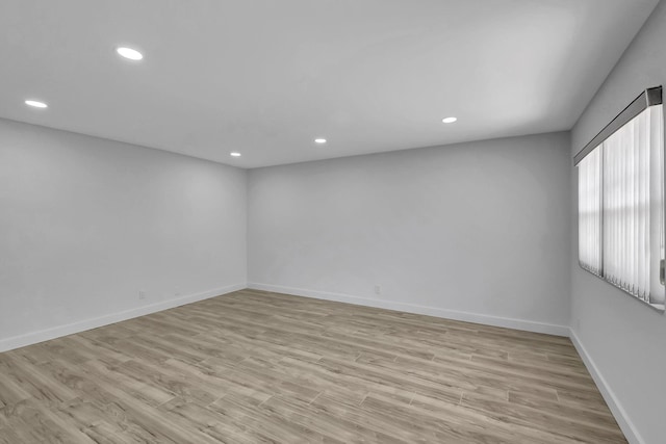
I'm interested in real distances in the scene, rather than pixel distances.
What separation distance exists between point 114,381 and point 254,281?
3.53 metres

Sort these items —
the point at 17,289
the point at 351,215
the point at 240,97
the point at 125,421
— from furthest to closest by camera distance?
the point at 351,215 → the point at 17,289 → the point at 240,97 → the point at 125,421

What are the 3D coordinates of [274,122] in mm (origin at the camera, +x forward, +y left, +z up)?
(3164, 646, 1098)

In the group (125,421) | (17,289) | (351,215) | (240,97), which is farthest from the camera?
(351,215)

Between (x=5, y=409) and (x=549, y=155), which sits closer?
(x=5, y=409)

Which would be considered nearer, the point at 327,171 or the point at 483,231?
the point at 483,231

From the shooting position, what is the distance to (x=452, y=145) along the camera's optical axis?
4.11 m

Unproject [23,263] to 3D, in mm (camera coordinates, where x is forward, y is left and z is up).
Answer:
(3238, 3484, -468)

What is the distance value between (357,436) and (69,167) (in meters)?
4.37

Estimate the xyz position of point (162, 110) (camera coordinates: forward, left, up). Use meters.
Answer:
(2.85, 1.68, 1.10)

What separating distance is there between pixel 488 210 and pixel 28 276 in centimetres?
564

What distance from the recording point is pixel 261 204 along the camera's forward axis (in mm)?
5895

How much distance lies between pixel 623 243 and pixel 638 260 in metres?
0.25

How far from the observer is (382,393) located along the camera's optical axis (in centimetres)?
232

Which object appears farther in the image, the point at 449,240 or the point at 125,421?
the point at 449,240

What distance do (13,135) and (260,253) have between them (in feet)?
12.4

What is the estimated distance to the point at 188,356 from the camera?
2973mm

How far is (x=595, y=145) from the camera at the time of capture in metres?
2.35

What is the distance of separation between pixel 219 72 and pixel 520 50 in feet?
6.64

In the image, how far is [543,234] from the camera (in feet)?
11.7

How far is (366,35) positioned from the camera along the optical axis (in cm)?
167

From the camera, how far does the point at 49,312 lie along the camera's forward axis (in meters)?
3.42

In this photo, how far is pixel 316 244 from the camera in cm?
526
